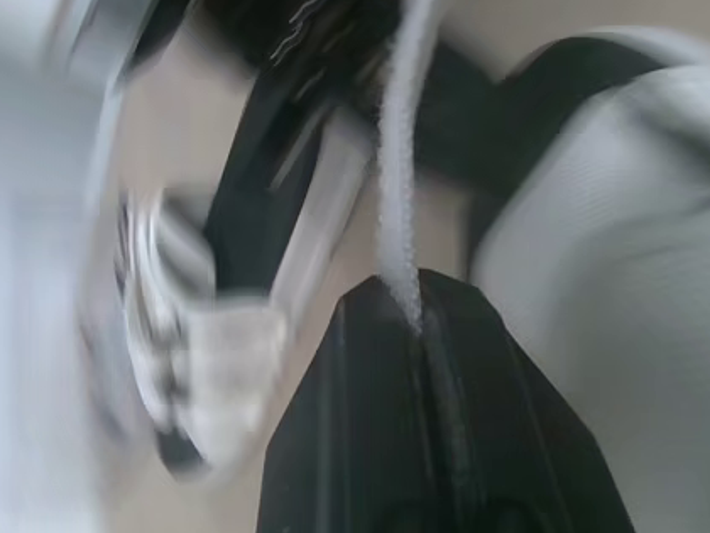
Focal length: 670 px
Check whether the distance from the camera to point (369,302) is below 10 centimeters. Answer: Yes
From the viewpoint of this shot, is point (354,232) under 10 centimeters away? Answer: No
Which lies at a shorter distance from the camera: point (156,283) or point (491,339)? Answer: Point (491,339)
